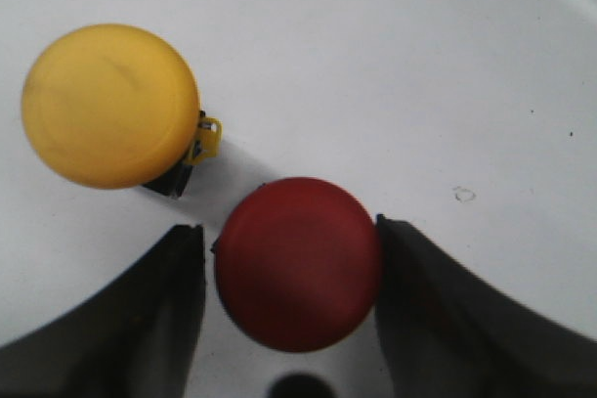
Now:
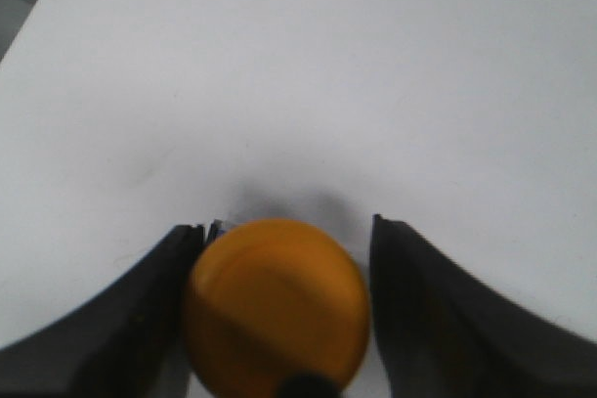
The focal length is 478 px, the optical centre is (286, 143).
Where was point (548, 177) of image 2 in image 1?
[420, 103]
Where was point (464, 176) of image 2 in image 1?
[350, 92]
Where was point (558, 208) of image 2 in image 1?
[424, 130]
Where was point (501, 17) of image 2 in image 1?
out of view
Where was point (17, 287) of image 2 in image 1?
out of view
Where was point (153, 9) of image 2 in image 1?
out of view
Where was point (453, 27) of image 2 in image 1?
out of view
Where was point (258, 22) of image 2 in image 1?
out of view
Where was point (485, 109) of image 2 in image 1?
[376, 37]
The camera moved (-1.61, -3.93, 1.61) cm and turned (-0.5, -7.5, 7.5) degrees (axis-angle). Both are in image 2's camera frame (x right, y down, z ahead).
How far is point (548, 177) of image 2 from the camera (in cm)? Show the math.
In image 1: (420, 103)
Lens distortion: small
Without the rotation = (420, 103) rotated by (0.5, 7.5, -7.5) degrees = (483, 75)
Disparity in y = 75 − 177 = -102 px
Pixels from centre = 75 − 143 = -68 px
Depth = (focal length × move down − pixels from centre × move ahead) ÷ disparity = (478 × (-3.93) − (-68) × 1.61) ÷ (-102) = (-1878.54 − (-109.48)) ÷ (-102) = -1769.06 ÷ (-102) = 17.3 cm
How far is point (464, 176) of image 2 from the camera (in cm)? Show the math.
In image 1: (350, 92)
Lens distortion: small
Without the rotation = (350, 92) rotated by (0.5, 7.5, -7.5) degrees = (407, 74)
Disparity in y = 74 − 176 = -102 px
Pixels from centre = 74 − 143 = -69 px
Depth = (focal length × move down − pixels from centre × move ahead) ÷ disparity = (478 × (-3.93) − (-69) × 1.61) ÷ (-102) = (-1878.54 − (-111.09)) ÷ (-102) = -1767.45 ÷ (-102) = 17.3 cm
